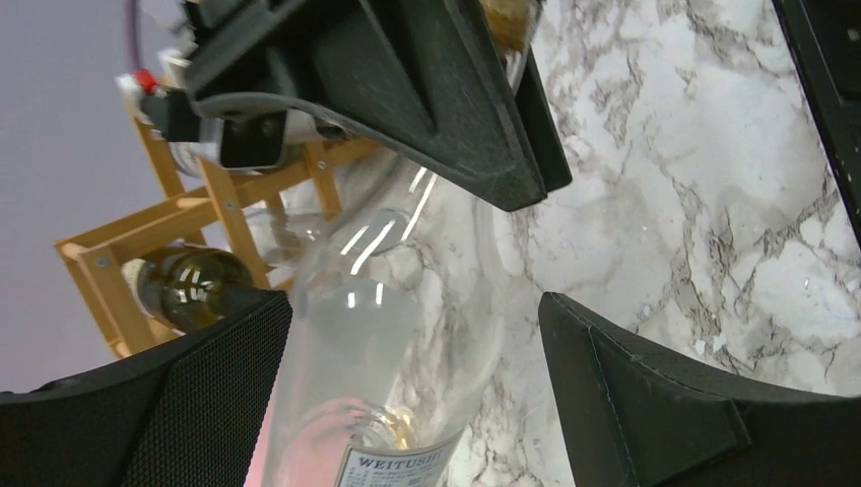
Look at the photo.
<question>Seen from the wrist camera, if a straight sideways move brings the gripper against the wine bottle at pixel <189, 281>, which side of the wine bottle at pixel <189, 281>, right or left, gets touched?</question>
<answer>right</answer>
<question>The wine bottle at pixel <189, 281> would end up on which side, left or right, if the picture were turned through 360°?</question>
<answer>left</answer>
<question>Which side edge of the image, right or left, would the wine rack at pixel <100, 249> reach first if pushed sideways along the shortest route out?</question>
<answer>left</answer>
